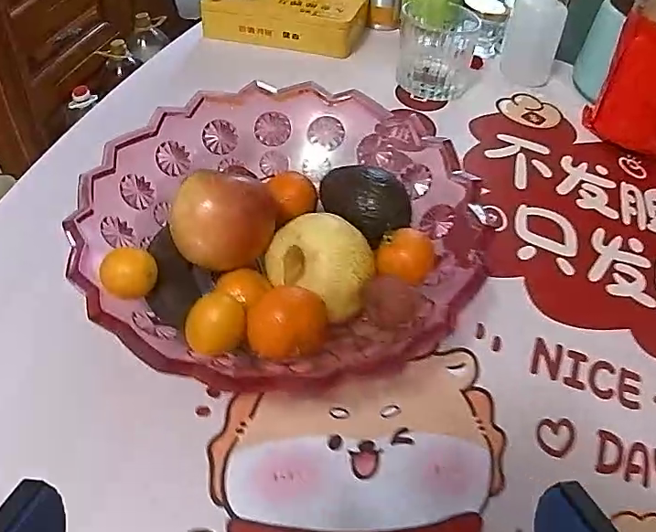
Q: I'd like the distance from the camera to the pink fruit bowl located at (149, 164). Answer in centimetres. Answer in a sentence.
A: The z-distance from the camera to the pink fruit bowl located at (149, 164) is 40.4 cm.
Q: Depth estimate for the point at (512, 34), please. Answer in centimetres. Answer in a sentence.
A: In this image, the depth of the point at (512, 34) is roughly 58.5 cm.
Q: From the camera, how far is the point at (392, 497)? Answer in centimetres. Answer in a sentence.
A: Looking through the camera, the point at (392, 497) is about 30.6 cm away.
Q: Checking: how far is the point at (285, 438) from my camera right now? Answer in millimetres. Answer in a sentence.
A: The camera is separated from the point at (285, 438) by 325 mm.
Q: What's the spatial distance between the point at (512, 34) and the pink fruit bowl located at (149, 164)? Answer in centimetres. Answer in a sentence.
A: The distance of the point at (512, 34) from the pink fruit bowl located at (149, 164) is about 43.4 cm.
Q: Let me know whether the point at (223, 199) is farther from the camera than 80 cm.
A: No.
